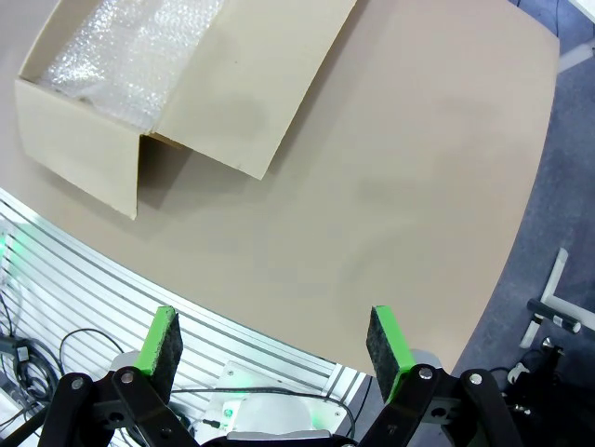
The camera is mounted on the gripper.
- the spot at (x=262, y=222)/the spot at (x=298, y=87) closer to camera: the spot at (x=298, y=87)
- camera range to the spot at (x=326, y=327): 16.1 in
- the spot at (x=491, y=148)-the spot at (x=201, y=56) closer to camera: the spot at (x=201, y=56)
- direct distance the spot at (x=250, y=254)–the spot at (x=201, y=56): 9.2 in
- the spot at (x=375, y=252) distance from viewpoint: 15.7 in
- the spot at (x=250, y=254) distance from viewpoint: 16.0 in
